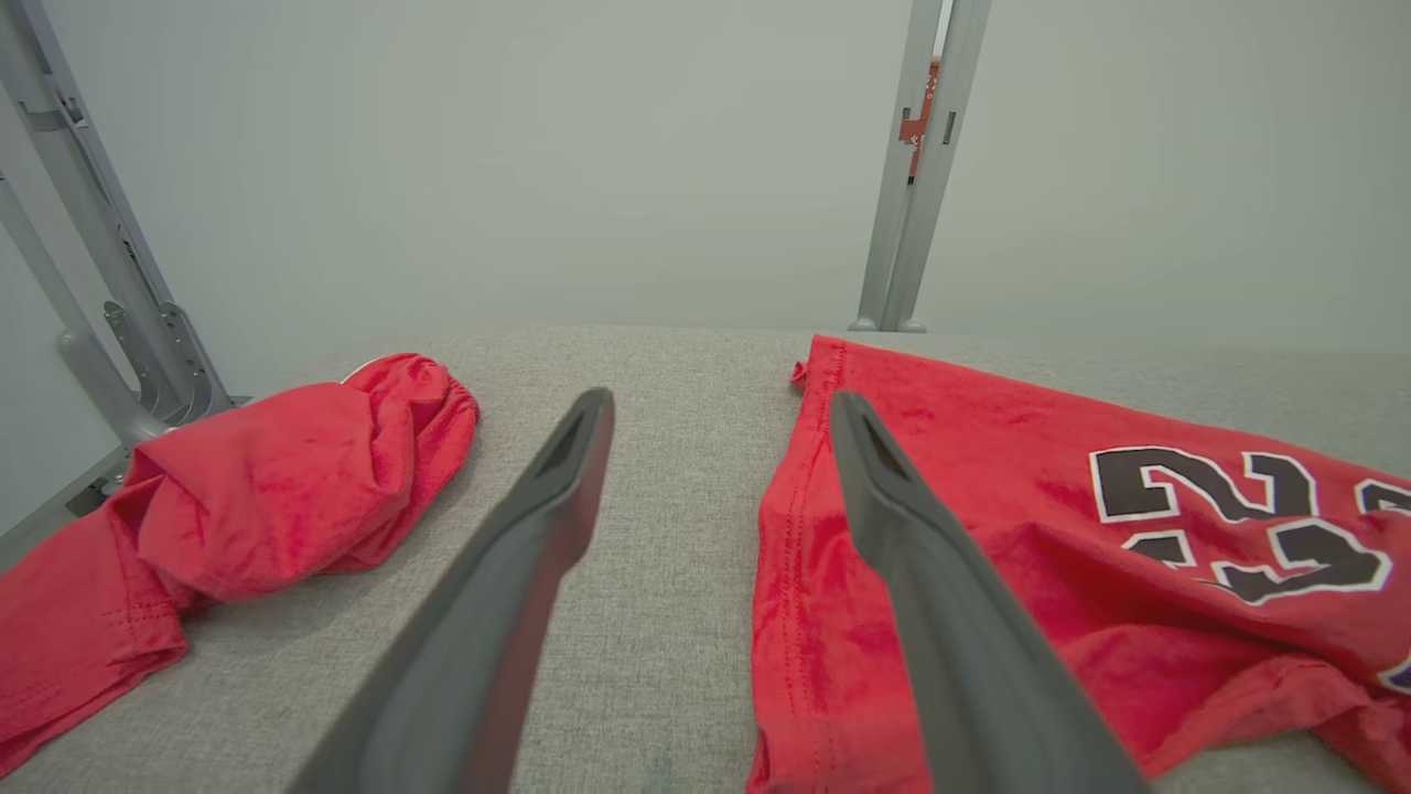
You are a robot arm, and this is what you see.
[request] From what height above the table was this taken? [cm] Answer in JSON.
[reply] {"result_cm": 19.0}
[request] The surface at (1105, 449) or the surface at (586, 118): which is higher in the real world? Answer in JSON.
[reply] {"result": "surface at (586, 118)"}
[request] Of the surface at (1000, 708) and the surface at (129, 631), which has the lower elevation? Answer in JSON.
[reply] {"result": "surface at (129, 631)"}
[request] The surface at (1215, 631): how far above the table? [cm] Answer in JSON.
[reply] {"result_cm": 2.1}
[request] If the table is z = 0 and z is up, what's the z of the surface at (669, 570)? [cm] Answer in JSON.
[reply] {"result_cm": 0.0}
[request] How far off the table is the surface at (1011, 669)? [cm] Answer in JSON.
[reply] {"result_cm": 13.4}
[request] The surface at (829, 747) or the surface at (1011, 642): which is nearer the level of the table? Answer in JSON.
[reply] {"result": "surface at (829, 747)"}
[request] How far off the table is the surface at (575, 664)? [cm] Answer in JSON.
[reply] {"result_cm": 0.0}
